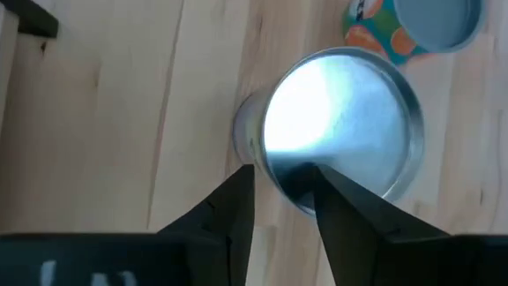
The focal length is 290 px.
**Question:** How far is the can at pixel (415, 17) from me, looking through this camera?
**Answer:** 165 millimetres

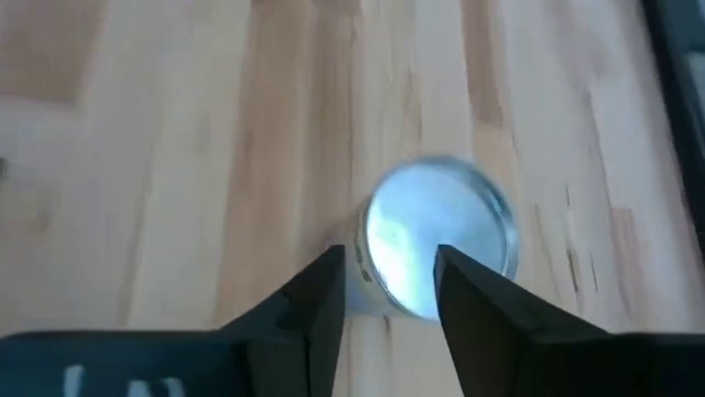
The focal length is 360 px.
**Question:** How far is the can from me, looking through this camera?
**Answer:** 131 millimetres

